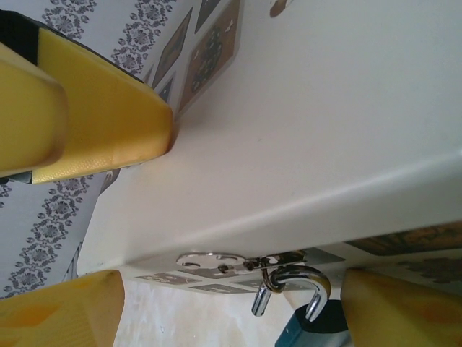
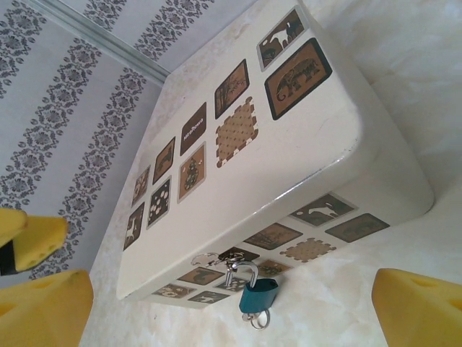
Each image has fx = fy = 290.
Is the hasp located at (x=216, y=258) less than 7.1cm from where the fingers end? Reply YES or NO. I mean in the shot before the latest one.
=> YES
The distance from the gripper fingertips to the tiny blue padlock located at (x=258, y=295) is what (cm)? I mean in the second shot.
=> 12cm
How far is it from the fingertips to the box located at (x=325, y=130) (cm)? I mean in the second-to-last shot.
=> 7cm
